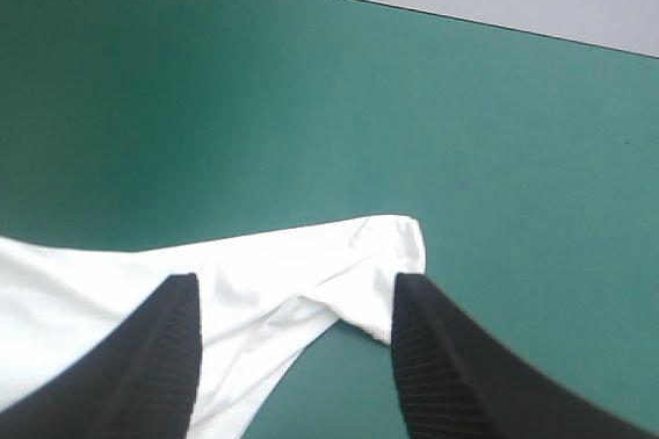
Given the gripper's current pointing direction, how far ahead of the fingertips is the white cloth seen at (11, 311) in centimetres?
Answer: Approx. 25.7 cm.
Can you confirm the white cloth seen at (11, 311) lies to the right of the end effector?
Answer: No.
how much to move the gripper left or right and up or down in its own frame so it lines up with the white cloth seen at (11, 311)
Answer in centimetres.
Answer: Left by 20.6 cm; down by 18.1 cm.
